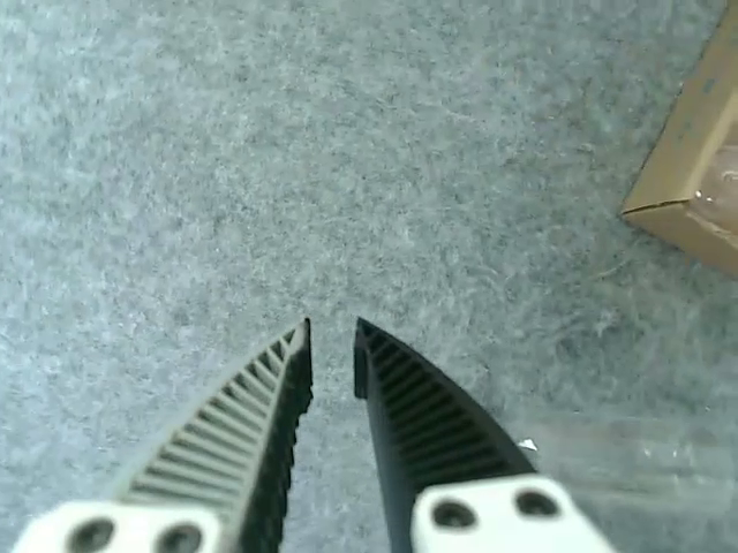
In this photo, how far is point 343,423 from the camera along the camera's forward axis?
0.264 m

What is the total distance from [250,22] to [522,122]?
15.8 centimetres

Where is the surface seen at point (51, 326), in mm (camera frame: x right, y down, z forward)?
(-164, 24, 271)

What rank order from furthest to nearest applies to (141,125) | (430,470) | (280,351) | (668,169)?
(141,125) > (668,169) > (280,351) > (430,470)

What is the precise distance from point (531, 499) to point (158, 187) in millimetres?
260

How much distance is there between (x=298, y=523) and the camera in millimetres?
260

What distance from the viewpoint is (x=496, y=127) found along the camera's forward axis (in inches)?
10.97

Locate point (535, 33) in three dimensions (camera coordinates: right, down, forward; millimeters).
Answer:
(92, -135, 285)

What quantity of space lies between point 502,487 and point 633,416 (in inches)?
8.57

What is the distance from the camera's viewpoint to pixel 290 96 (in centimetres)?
28.5

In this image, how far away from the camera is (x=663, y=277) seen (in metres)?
0.265

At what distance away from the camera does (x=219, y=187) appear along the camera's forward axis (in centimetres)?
28.0

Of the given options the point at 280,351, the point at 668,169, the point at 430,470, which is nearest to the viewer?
the point at 430,470

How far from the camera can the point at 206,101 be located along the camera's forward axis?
28.6 cm

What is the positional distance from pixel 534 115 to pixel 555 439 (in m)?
0.169

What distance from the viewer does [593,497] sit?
0.256m

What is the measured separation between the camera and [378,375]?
0.114m

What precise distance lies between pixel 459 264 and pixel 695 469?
153mm

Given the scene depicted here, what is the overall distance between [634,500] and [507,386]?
0.082m

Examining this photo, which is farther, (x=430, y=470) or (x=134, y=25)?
(x=134, y=25)

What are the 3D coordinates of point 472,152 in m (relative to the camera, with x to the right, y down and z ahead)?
(0.056, -0.068, 0.277)

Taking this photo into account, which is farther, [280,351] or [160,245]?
[160,245]

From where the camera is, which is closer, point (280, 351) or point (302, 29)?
point (280, 351)
